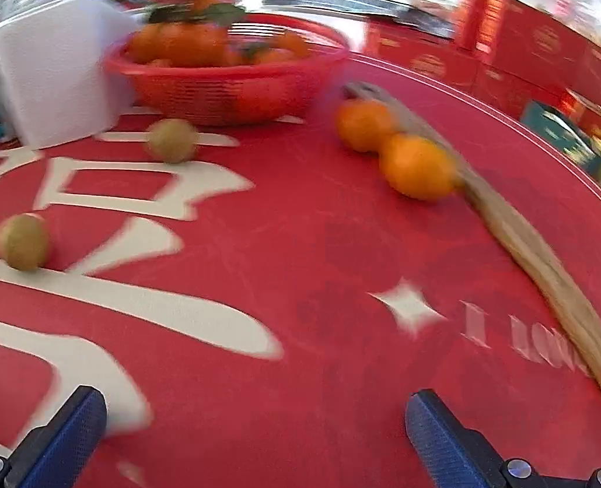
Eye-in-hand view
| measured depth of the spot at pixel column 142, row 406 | 10.2 cm |
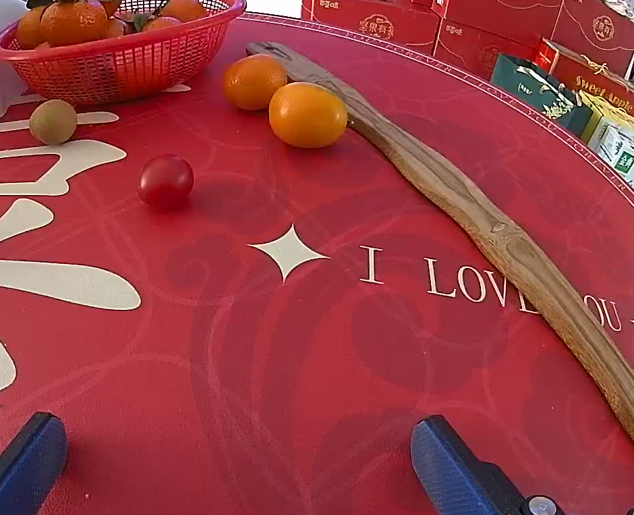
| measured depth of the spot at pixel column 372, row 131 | 21.5 cm |
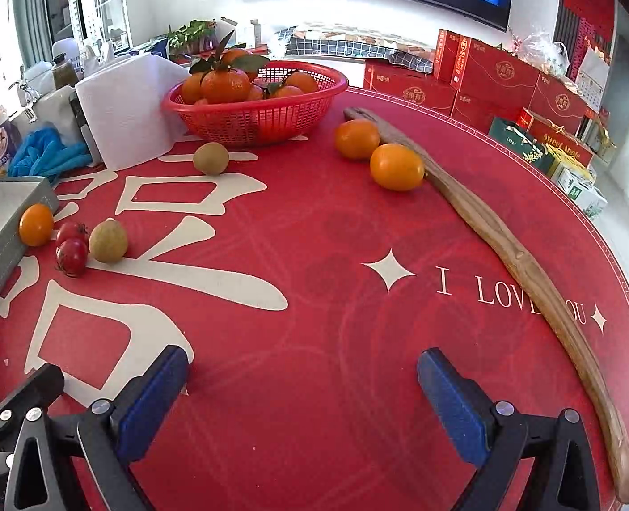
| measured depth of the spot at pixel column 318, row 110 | 20.3 cm |
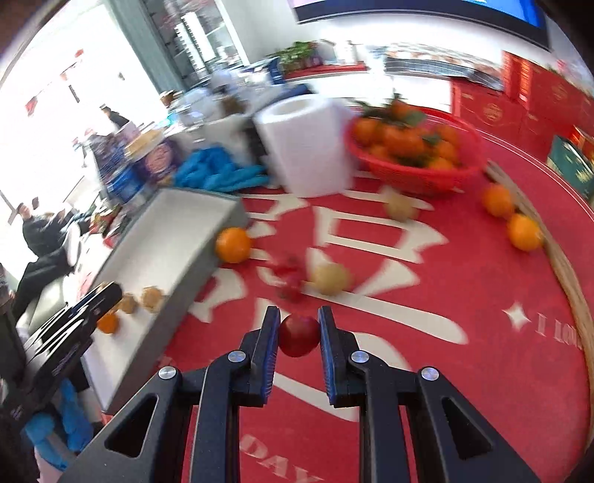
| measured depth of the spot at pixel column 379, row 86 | 109.9 cm |
